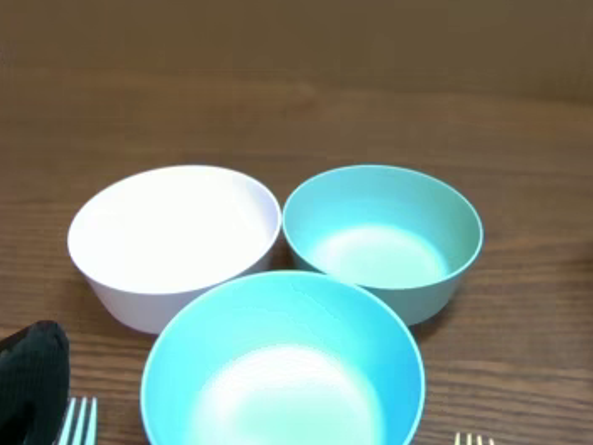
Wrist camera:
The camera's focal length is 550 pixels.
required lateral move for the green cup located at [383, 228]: Right.
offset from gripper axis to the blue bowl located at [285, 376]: 29 mm left, then 151 mm down.
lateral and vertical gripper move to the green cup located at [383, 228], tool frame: 29 mm right, then 143 mm down.
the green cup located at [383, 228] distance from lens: 386 mm.
